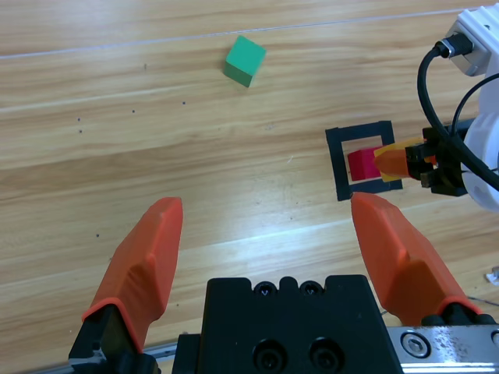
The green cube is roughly 4.1 cm across.
